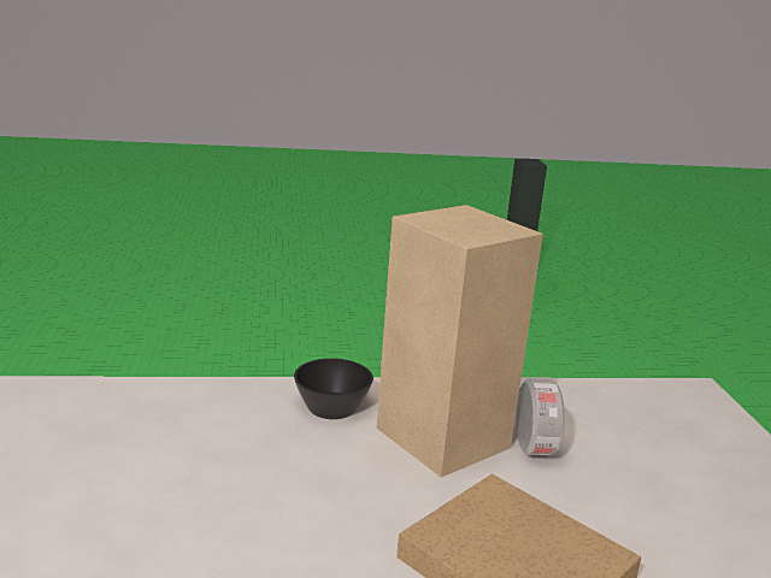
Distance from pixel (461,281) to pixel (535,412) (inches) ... 7.5 inches
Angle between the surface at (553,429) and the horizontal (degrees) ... 77°
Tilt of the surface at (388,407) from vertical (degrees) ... 0°
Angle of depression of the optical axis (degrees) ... 22°
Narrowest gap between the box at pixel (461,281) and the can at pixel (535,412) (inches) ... 0.4 inches
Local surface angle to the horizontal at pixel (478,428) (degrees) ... 90°
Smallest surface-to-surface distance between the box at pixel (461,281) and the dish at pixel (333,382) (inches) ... 0.9 inches
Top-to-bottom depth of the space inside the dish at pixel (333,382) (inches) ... 1.5 inches
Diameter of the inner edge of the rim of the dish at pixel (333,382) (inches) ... 3.5 inches
